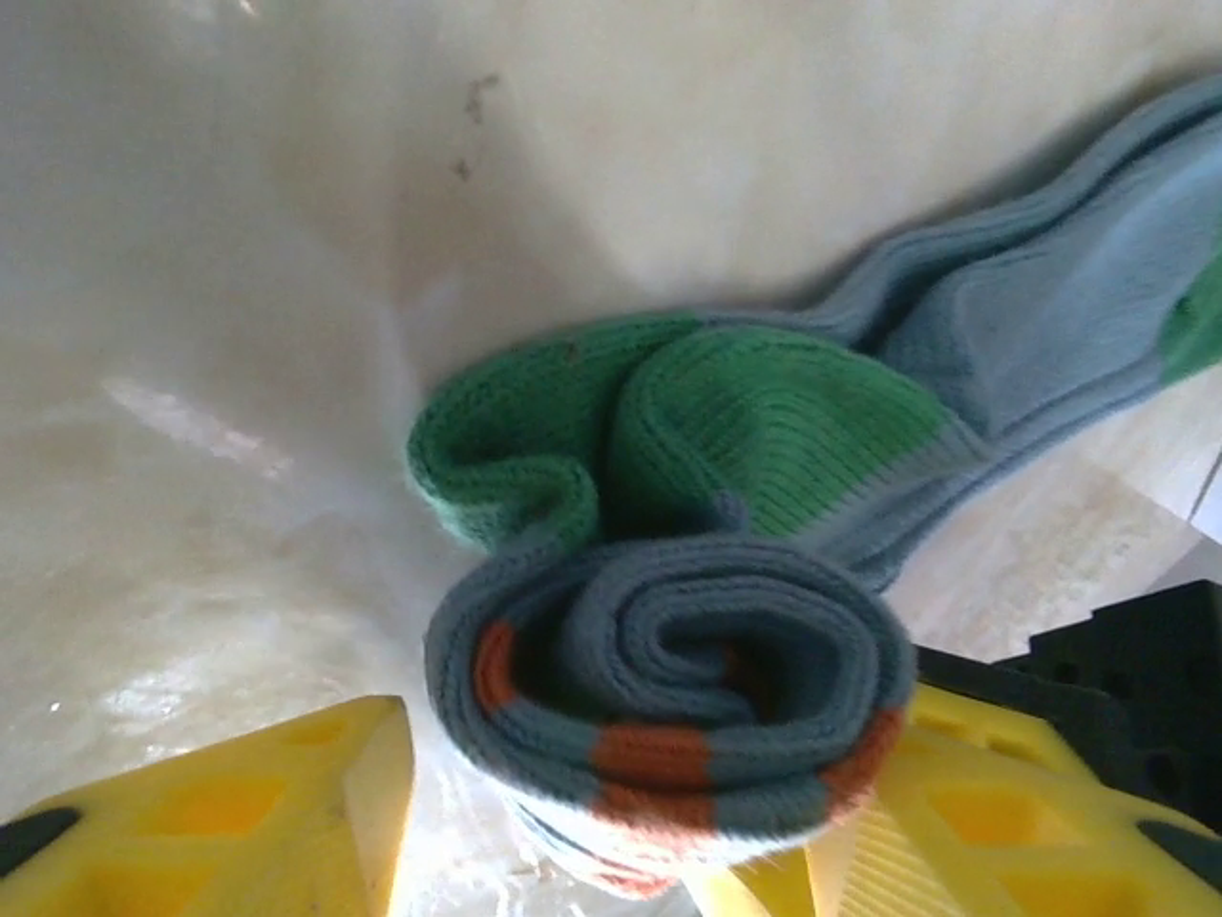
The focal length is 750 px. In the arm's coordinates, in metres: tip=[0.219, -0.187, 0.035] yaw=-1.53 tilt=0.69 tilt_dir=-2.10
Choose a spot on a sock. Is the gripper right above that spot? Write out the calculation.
Sock: pixel (1007, 325)
Where the gripper would land: (511, 609)
Error right in the image ~ 0.078 m
Error up in the image ~ 0.027 m
Image right, in the arm's axes = (cos(yaw), sin(yaw)) = (cos(-1.53), sin(-1.53)) = (0.041, -0.999)
Image up, in the arm's axes = (-sin(yaw), cos(yaw)) = (0.999, 0.041)
Move = error right * image right + error up * image up = 0.078 * (0.041, -0.999) + 0.027 * (0.999, 0.041) = (0.030, -0.077) m
New position = tip + move = (0.219, -0.187) + (0.030, -0.077) = (0.249, -0.264) m
Distance to move = sqrt(0.030**2 + (-0.077)**2) = 0.083 m
Lined up (within 0.02 m)? 0.083 >= 0.02, so no
